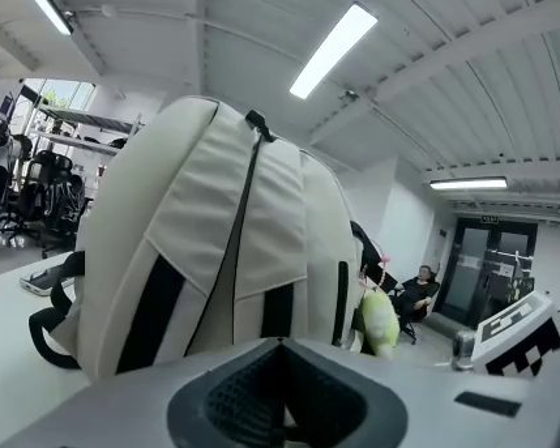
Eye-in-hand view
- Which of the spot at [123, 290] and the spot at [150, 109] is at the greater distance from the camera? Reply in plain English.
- The spot at [150, 109] is further.
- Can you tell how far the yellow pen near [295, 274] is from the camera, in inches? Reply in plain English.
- There isn't a yellow pen in this view.
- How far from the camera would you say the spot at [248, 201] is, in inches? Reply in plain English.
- Looks like 7.5 in.
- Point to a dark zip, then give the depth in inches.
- [243, 224], 6.9 in
